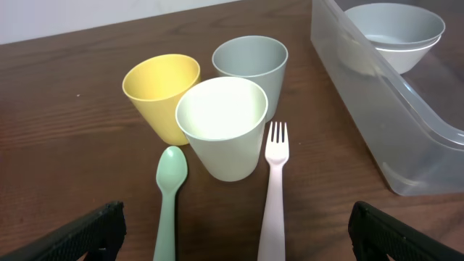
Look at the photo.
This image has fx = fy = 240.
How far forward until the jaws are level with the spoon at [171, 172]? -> 0.133m
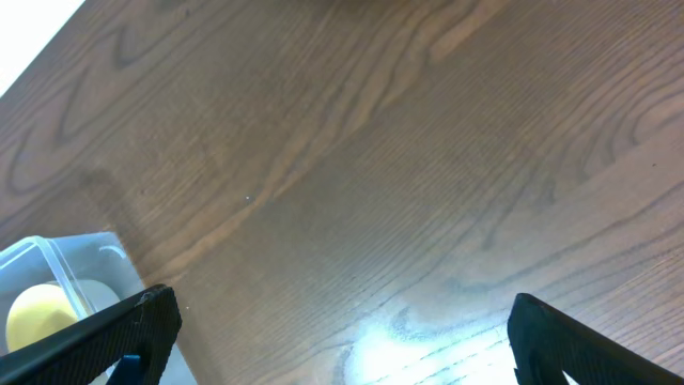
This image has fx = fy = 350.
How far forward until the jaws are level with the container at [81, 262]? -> 0.241m
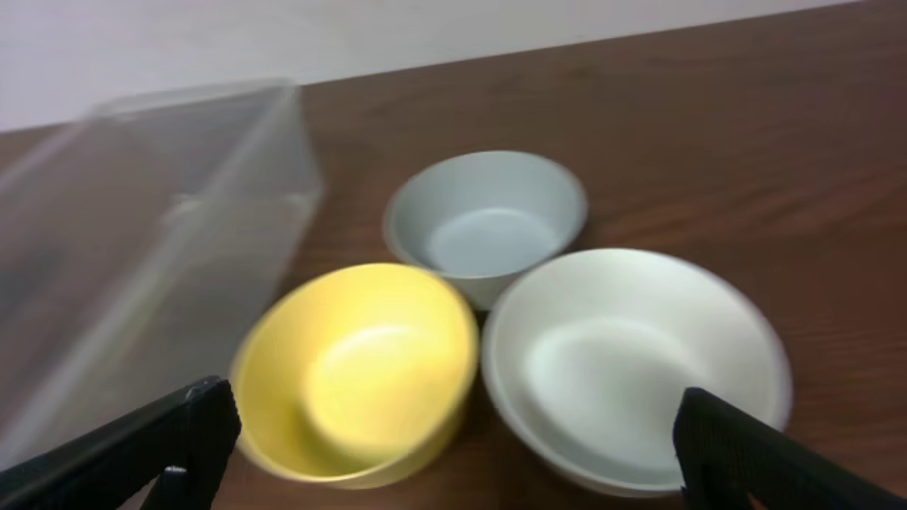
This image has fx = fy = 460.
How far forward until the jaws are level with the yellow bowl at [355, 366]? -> 0.146m
